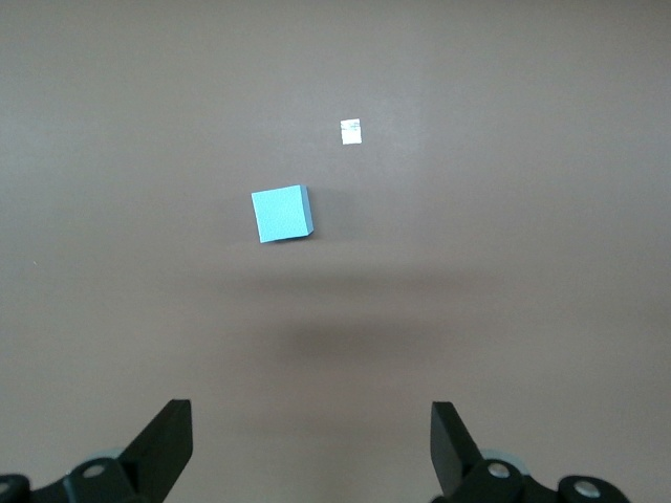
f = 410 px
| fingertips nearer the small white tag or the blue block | the blue block |
